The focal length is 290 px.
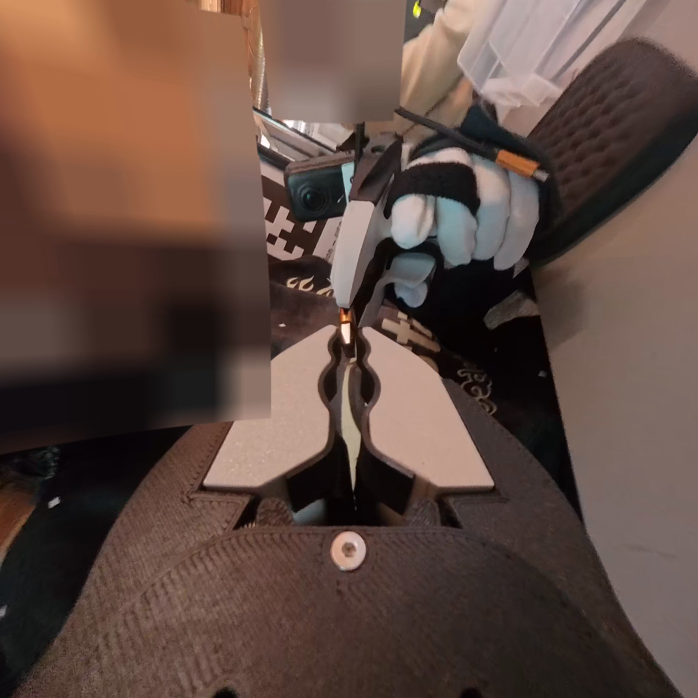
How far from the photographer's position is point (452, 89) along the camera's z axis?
74.4 cm

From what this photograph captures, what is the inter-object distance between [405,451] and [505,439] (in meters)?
0.03

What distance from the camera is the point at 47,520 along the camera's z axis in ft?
0.64

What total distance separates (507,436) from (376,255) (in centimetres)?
13.3

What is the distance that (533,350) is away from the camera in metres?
0.23

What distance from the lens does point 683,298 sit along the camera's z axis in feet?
0.44

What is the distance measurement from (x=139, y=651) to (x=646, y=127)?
0.29 metres

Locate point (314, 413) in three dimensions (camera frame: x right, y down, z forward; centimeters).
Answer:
(-1.0, 1.8, 8.2)

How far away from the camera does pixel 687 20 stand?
198 millimetres

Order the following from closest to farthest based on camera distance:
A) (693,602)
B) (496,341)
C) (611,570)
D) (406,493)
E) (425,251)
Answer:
(406,493) < (693,602) < (611,570) < (425,251) < (496,341)

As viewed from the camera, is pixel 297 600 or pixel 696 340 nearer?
pixel 297 600

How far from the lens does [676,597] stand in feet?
0.33

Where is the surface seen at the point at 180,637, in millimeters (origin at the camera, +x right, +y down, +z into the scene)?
(-23, 40, 41)

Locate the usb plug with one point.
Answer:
[345,328]

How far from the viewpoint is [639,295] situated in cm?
15.3

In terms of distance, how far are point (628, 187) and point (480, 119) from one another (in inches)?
4.12

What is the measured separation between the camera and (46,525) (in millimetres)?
193

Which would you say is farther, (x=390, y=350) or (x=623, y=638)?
(x=390, y=350)
